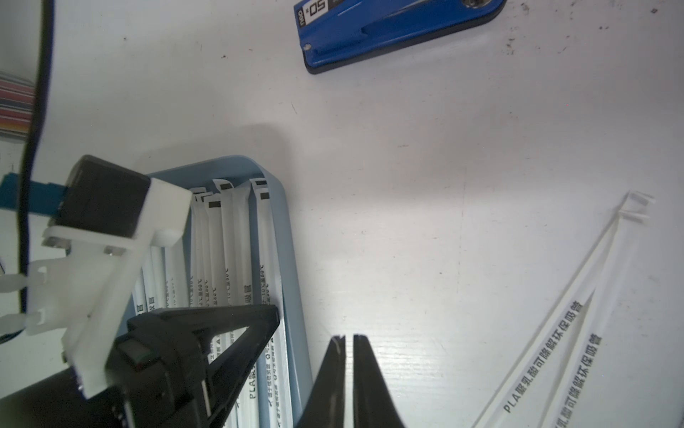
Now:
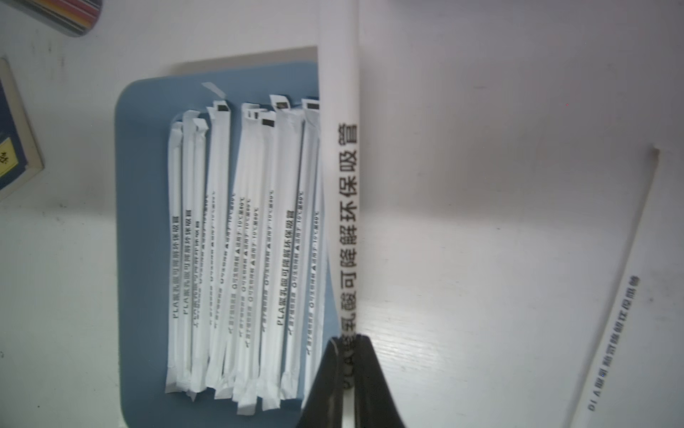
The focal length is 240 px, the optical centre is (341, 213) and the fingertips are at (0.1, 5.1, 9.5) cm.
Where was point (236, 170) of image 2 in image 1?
[191, 253]
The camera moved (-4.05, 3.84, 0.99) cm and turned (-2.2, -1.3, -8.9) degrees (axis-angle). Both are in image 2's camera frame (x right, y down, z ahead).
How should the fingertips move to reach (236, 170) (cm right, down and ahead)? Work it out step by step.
Same point in image 1: (191, 253)
Lens distortion: small, but non-square pixels can throw off triangulation
Depth ≈ 20.4 cm
Right of the camera ≈ -8.9 cm
Down from the camera ≈ -3.4 cm
From the fingertips = (right, down, depth) - fingertips = (-8.9, -3.4, 20.4) - (0.1, 5.1, 9.5) = (-9.0, -8.5, 10.9) cm
Between the fingers? no
